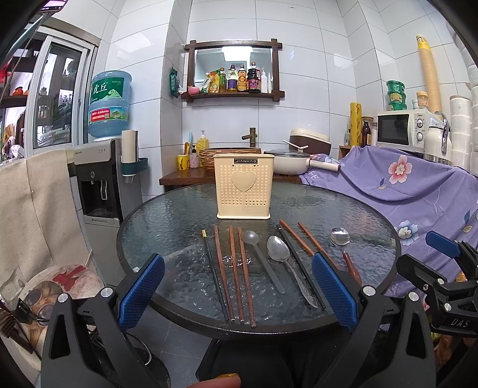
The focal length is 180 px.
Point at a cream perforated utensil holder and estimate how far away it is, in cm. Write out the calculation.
Position in the image: (243, 175)
Endpoints: (216, 186), (271, 186)
Size in the image = 271 − 216 = 55 px
True size ≈ 13.1 cm
Distance = focal length × true size ÷ size in the image = 180 × 13.1 ÷ 55 = 42.9 cm
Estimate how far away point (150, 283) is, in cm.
8.8
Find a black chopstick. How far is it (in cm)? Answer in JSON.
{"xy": [281, 229], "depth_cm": 38.7}
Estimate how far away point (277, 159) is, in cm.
96.2
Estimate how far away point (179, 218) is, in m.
0.46
